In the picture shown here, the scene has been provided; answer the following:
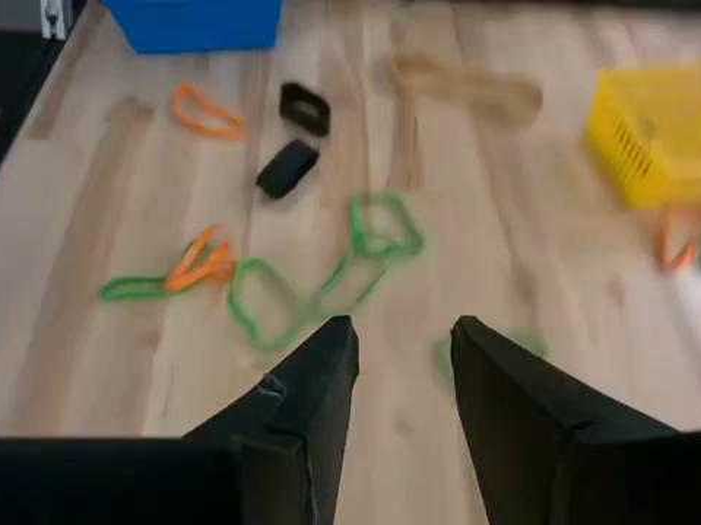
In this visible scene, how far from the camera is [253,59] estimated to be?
0.44m

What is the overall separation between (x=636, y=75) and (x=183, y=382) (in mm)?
411

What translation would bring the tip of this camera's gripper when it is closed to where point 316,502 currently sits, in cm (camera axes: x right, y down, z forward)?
(-1.9, 1.4, -4.6)

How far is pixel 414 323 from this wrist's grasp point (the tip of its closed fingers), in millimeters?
202

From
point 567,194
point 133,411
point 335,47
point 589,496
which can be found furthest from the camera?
point 335,47

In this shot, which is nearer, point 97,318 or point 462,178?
point 97,318

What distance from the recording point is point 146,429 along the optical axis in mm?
264

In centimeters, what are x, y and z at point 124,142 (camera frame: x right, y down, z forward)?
(-17.8, -9.5, 37.7)

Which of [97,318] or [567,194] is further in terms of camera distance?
[567,194]

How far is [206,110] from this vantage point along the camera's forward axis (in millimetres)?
403

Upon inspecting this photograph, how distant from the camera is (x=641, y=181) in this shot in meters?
0.35

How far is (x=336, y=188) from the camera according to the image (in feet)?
1.20

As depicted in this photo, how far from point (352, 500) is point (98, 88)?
1.261 ft

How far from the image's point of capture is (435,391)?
0.28m

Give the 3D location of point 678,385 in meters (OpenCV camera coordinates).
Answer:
(0.209, 0.079, 0.294)

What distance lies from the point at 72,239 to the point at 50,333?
6.8 cm

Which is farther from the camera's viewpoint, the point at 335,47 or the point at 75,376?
the point at 335,47

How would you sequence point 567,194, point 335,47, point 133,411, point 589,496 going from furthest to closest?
1. point 335,47
2. point 567,194
3. point 133,411
4. point 589,496

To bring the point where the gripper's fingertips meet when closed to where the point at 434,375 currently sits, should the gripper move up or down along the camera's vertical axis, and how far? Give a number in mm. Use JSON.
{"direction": "down", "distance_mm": 52}

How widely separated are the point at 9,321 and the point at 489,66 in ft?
1.47

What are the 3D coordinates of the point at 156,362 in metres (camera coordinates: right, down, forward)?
(-0.114, 0.059, 0.284)

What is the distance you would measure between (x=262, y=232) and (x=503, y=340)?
0.27 m

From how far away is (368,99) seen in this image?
1.385 feet

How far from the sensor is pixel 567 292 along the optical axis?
32.6 cm

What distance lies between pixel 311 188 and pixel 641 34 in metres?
0.43

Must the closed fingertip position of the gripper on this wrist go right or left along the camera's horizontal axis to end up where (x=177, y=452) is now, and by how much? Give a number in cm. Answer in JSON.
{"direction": "left", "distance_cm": 2.7}

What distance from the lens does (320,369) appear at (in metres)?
0.08
